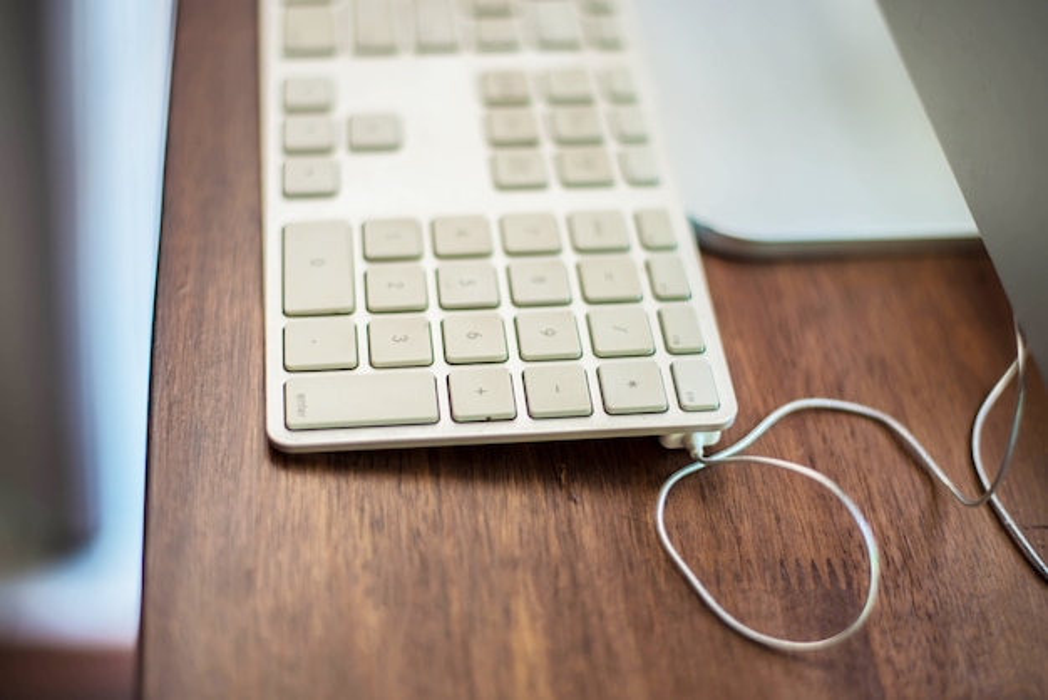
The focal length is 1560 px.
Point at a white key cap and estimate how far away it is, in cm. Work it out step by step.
Pixel: (360, 401)
Edges: (285, 402), (436, 397)
Size in pixels = √((436 − 285)² + (402 − 397)²) = 151 px
Real size ≈ 3.6 cm
Depth = focal length × real size ÷ size in pixels = 1560 × 3.6 ÷ 151 = 37.2 cm
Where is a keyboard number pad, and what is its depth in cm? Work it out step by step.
Pixel: (498, 317)
Edges: (283, 293), (702, 334)
Size in pixels = √((702 − 283)² + (334 − 293)²) = 421 px
Real size ≈ 10.4 cm
Depth = focal length × real size ÷ size in pixels = 1560 × 10.4 ÷ 421 = 38.5 cm
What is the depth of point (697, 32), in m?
0.473
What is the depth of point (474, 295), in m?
0.386
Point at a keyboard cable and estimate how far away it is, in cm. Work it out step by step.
Pixel: (849, 504)
Edges: (668, 555), (1017, 441)
Size in pixels = √((1017 − 668)² + (555 − 441)²) = 367 px
Real size ≈ 9.0 cm
Depth = focal length × real size ÷ size in pixels = 1560 × 9.0 ÷ 367 = 38.3 cm
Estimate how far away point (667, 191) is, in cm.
41.6
